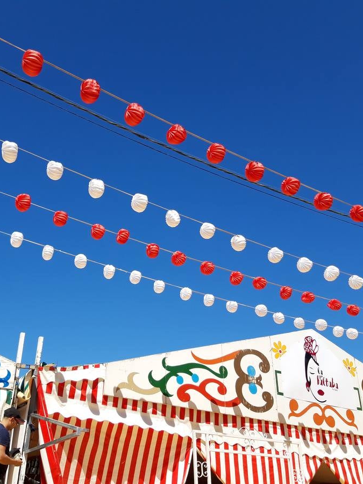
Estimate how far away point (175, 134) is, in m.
6.547
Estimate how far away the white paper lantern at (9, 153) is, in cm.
649.6
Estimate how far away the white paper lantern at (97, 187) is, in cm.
725.0
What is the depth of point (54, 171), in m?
6.871
